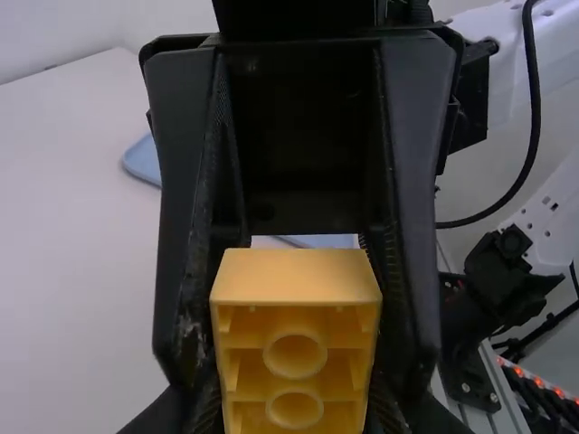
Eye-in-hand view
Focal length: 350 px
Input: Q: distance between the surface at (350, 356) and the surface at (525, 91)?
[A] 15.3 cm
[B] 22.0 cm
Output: [B] 22.0 cm
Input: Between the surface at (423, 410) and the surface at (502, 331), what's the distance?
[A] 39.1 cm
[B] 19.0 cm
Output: [A] 39.1 cm
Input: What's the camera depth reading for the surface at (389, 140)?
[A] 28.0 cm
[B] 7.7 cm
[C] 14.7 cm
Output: [B] 7.7 cm
